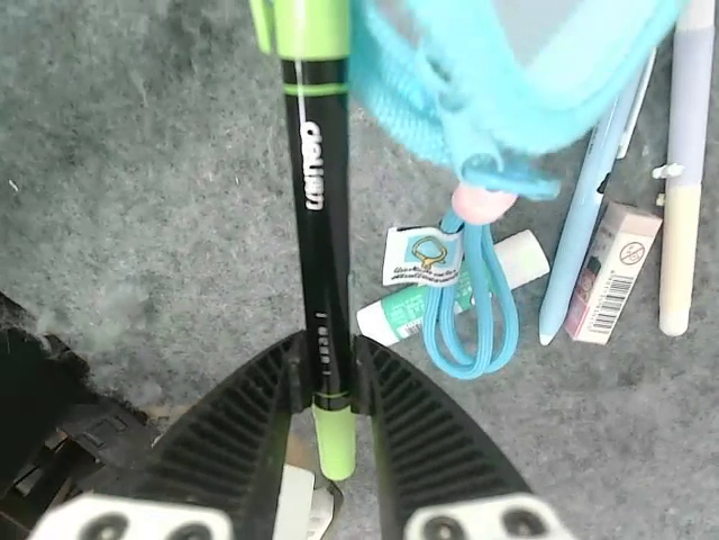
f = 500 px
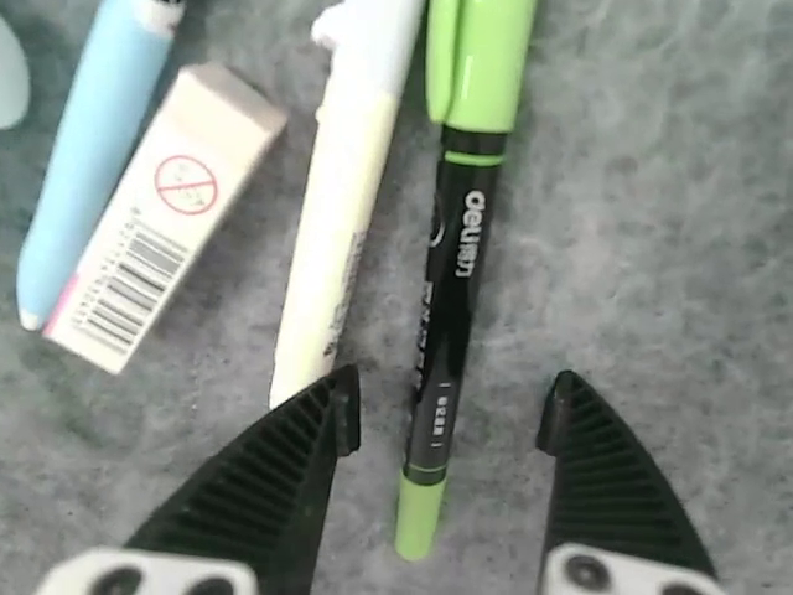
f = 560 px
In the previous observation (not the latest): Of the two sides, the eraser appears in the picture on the right.
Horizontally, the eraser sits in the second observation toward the left.
